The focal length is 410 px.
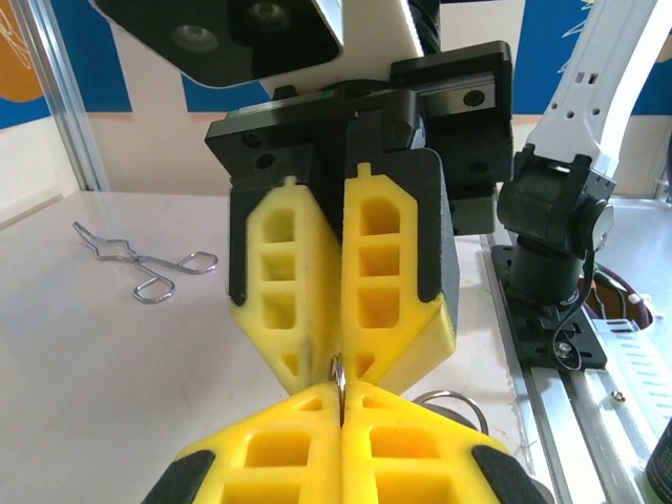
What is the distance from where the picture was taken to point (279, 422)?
7.4 centimetres

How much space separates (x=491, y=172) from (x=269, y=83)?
7.9 centimetres

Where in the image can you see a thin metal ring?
(339, 375)

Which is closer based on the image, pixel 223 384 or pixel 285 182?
pixel 285 182

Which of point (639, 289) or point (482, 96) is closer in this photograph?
point (482, 96)

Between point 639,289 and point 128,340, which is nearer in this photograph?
point 128,340

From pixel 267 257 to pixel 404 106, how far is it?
0.06 metres

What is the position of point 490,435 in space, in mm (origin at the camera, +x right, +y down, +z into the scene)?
(110, 131, 292)

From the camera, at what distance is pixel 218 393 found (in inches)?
13.14

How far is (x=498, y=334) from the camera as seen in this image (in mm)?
383

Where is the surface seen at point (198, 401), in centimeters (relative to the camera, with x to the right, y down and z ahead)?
(-11.0, 11.9, 32.7)

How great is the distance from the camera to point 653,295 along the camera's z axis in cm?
42.5

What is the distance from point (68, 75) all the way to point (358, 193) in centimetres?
84.7

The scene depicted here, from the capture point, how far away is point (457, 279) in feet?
0.42

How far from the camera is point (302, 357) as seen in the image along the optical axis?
0.348ft

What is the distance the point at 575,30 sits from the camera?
55.5 cm

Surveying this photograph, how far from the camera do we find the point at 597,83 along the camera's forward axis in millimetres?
314

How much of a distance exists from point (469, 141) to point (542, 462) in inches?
9.69
